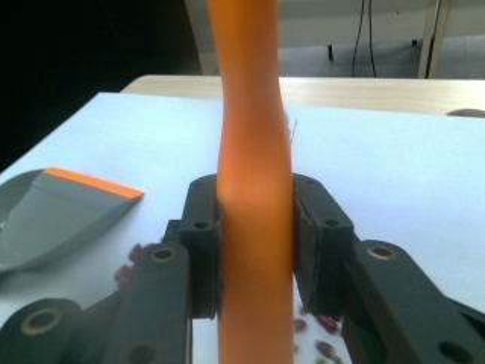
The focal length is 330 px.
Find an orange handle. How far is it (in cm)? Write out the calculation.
Position in the image: (255, 166)
Endpoints: (217, 182), (291, 180)
Size in the image = √((291 − 217)² + (182 − 180)²) = 74 px
Actual size ≈ 2.0 cm
Depth = focal length × actual size ÷ size in the image = 330 × 2.0 ÷ 74 = 8.9 cm
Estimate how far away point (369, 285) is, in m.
0.06
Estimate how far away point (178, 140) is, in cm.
41.4
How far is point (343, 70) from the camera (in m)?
1.62
